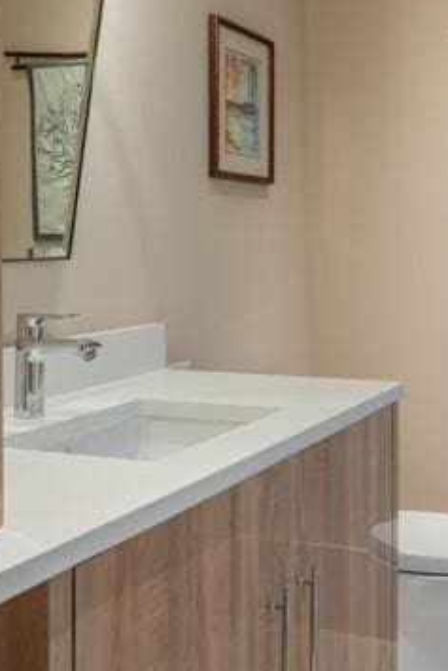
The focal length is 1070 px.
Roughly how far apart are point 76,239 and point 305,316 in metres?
1.20

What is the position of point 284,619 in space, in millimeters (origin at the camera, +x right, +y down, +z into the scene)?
(82, 373, 1441)

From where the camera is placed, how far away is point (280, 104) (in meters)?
2.86

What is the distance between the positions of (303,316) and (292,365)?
6.5 inches

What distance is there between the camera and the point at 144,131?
2.19 m

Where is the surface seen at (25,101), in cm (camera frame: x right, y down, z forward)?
(-33, -39, 180)

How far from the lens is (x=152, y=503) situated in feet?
3.57

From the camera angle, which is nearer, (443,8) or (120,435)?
(120,435)

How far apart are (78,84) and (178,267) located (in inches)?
21.0

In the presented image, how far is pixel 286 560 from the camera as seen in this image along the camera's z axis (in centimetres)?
144

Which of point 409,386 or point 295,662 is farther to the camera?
point 409,386

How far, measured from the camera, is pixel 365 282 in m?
3.02

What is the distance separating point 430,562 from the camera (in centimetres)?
227

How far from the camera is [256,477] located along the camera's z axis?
1.34 metres

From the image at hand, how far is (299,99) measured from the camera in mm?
3000

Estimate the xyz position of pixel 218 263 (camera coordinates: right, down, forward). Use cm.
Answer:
(-1, -17, 253)

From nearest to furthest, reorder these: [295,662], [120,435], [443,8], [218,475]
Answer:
[218,475], [295,662], [120,435], [443,8]

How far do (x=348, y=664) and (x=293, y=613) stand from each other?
0.31m

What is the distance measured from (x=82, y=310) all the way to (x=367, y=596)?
727mm

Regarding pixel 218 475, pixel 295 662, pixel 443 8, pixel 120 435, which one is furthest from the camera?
pixel 443 8

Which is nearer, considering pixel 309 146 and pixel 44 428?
pixel 44 428

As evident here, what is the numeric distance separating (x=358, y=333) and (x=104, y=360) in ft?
3.86

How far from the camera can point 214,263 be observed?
2.51 m
